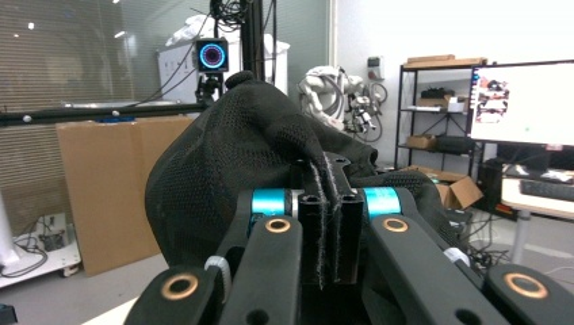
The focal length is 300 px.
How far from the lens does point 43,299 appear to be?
5.137 ft

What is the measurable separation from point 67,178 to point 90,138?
0.243 metres

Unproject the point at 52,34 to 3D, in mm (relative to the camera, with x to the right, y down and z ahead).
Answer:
(-1605, -870, 1994)

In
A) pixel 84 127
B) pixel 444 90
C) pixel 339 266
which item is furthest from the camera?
pixel 444 90

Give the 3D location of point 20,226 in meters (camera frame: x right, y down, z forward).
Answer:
(-1.818, 0.444, 1.996)

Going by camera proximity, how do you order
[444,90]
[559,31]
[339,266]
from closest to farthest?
[339,266]
[559,31]
[444,90]

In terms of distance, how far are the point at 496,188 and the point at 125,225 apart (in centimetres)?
280.6

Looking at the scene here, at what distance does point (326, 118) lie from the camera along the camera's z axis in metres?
2.828

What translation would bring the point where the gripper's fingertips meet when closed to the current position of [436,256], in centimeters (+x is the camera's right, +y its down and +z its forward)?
(2.2, 1.3, -5.2)

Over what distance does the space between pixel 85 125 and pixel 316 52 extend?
8.650 ft

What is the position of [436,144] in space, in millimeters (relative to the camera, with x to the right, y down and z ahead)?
(1448, -171, 2843)

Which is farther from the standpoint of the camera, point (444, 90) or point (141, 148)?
point (444, 90)

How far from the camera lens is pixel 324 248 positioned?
0.285 ft

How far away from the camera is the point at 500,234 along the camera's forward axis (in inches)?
85.60

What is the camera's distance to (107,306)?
1.515 metres

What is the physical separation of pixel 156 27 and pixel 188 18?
0.920ft

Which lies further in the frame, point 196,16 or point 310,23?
point 310,23

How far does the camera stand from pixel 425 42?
2.936 m

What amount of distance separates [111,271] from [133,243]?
197mm

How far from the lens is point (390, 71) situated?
324.6cm

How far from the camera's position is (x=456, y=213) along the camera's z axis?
171.4 centimetres

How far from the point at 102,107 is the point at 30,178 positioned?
144.8 centimetres

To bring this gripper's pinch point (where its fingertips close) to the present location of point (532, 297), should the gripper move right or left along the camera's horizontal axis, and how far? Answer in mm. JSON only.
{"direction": "right", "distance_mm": 34}

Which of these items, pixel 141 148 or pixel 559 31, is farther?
pixel 559 31

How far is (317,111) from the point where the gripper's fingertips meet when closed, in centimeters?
274.2

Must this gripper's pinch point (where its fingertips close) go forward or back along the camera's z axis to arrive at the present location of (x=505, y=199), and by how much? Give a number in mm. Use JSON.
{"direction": "forward", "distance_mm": 996}

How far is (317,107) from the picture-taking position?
2.799 meters
